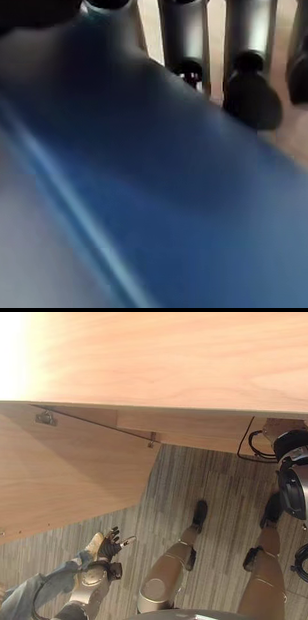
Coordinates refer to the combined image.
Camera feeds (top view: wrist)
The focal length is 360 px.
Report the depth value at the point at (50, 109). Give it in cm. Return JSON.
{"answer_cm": 7.2}
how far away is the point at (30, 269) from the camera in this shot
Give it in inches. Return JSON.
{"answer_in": 2.6}
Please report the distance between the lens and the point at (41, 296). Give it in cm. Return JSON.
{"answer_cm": 6.5}
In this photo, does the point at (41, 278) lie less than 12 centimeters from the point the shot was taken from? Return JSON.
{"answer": true}
